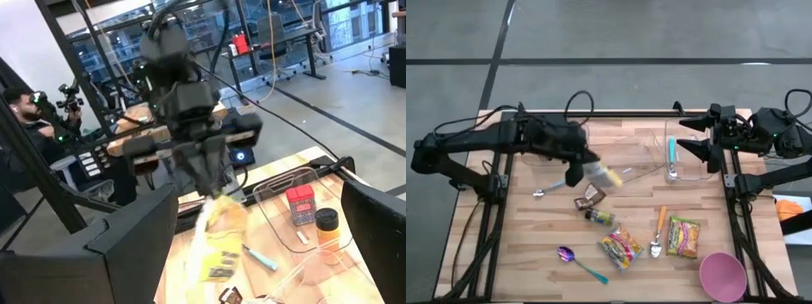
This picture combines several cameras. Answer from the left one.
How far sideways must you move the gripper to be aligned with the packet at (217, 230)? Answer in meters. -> left 0.036 m
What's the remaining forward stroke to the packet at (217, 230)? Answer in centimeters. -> approximately 15.9 cm
